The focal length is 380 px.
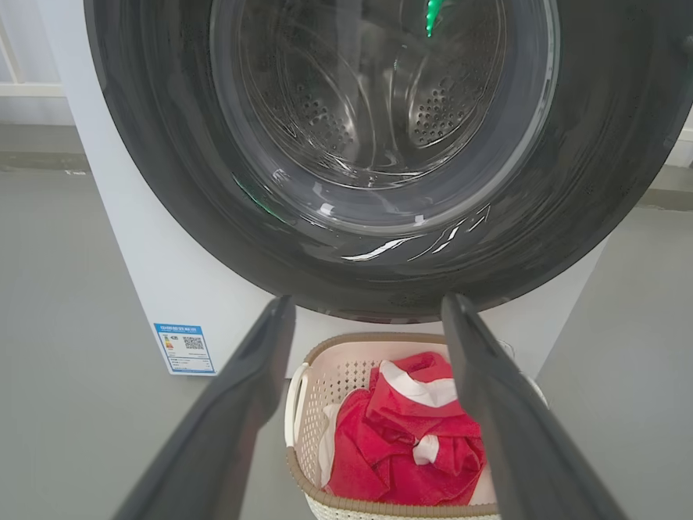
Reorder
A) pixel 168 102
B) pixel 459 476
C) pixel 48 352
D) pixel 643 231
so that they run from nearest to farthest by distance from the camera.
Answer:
pixel 168 102 < pixel 459 476 < pixel 48 352 < pixel 643 231

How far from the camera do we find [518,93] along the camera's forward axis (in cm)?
36.3

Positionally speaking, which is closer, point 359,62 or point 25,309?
point 359,62

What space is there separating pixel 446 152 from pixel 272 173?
0.201 m

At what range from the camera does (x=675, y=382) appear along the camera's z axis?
2.155ft

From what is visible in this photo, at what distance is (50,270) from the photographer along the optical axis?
90.5 cm

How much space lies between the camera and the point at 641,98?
306 millimetres

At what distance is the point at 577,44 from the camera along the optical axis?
1.017ft

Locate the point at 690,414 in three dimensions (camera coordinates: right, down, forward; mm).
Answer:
(600, 270, 602)

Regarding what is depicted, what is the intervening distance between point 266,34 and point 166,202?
201 millimetres

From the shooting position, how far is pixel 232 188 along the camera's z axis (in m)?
0.410

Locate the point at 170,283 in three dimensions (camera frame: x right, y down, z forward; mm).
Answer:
(-232, 32, 519)

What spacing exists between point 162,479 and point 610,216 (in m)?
0.413

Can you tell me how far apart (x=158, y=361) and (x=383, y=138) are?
0.552 metres

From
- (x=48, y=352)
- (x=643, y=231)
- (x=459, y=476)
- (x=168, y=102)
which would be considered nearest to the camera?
(x=168, y=102)

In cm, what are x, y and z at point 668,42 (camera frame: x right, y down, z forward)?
(25.1, -17.1, 27.8)

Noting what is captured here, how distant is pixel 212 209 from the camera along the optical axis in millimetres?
415

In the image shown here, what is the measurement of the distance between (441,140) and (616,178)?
178 millimetres

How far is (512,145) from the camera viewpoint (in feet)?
1.253

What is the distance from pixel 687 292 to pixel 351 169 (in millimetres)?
963

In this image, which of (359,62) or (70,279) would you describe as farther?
(70,279)

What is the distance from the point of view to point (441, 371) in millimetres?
500
